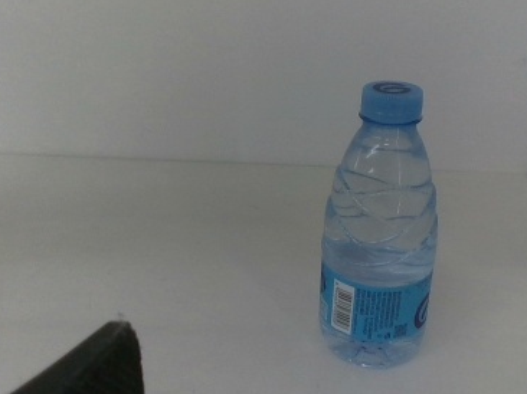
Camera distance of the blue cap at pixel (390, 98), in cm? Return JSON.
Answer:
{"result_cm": 32.6}
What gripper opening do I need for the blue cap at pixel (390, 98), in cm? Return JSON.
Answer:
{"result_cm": 3.1}
